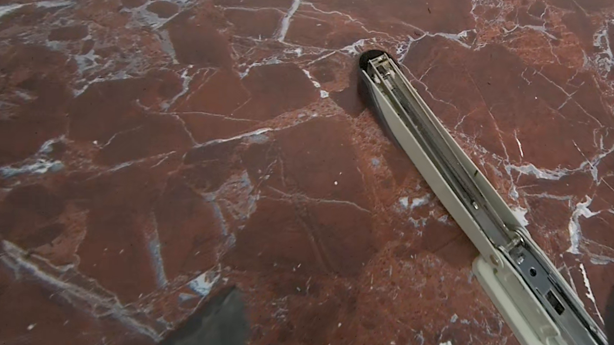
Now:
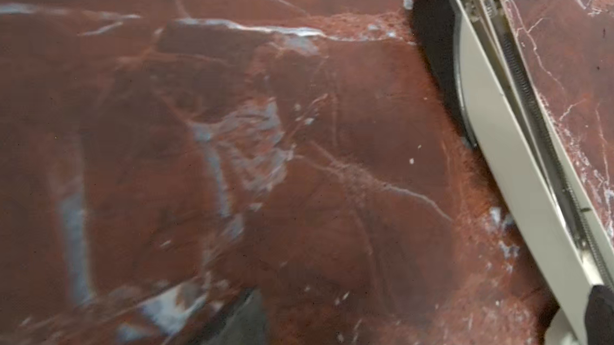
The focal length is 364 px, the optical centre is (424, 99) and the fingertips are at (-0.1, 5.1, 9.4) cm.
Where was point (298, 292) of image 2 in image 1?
[270, 267]
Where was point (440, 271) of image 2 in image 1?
[364, 243]
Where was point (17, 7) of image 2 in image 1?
[124, 164]
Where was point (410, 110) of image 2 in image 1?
[331, 154]
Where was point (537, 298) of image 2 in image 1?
[447, 249]
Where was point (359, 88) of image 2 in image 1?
[296, 151]
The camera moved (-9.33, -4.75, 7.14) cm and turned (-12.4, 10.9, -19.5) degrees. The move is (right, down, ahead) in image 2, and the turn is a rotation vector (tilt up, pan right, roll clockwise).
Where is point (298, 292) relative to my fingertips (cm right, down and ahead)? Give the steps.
In image 1: (270, 267)
Lens distortion: small
Without the rotation = (270, 267) rotated by (12.4, -10.9, 19.5) degrees = (155, 119)
Disparity in y = 119 − 292 = -173 px
Pixels from centre = 119 − 99 = 20 px
Depth = (focal length × move down − pixels from centre × move ahead) / disparity = (364 × (-4.75) − 20 × 7.14) / (-173) = (-1729 − 142.8) / (-173) = -1871.8 / (-173) = 10.8 cm
Right of the camera ≈ -3.7 cm
Down from the camera ≈ 5.4 cm
Offset = (right, down, depth) − fingertips = (-3.7, 5.4, 10.8) − (-0.1, 5.1, 9.4) = (-3.6, 0.3, 1.4) cm
Is that point where the fingertips would close? maybe
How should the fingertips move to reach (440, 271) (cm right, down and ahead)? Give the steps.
In image 1: (364, 243)
Lens distortion: small
Without the rotation = (364, 243) rotated by (12.4, -10.9, 19.5) degrees = (263, 125)
Disparity in x = 263 − 440 = -177 px
Pixels from centre = 263 − 424 = -161 px
Depth = (focal length × move right − pixels from centre × move ahead) / disparity = (364 × (-9.33) − (-161) × 7.14) / (-177) = (-3396.12 − (-1149.54)) / (-177) = -2246.58 / (-177) = 12.7 cm
Right of the camera ≈ 0.6 cm
Down from the camera ≈ 5.6 cm
Offset = (right, down, depth) − fingertips = (0.6, 5.6, 12.7) − (-0.1, 5.1, 9.4) = (0.7, 0.5, 3.3) cm
Is that point where the fingertips would close? no
